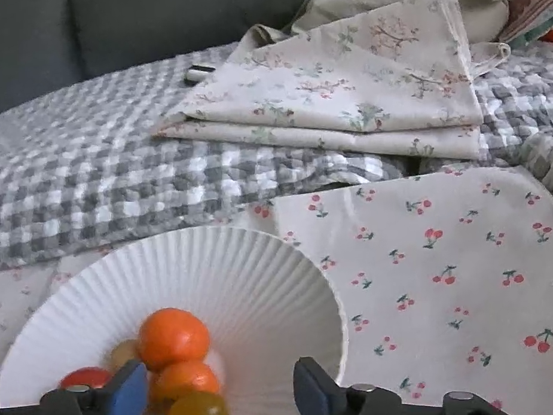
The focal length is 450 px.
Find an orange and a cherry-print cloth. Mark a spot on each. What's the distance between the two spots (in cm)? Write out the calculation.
Orange: pixel (171, 334), depth ~ 25.0 cm
Cherry-print cloth: pixel (464, 280), depth ~ 24.2 cm
Difference in the image plane ~ 17.8 cm
Depth difference = 25.0 - 24.2 = 0.8 cm
Distance = sqrt(difference in the image plane**2 + depth difference**2) = sqrt(17.8**2 + 0.8**2) = 17.8 cm
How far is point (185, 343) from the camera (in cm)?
24.8
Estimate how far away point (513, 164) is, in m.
0.297
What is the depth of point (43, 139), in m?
0.560
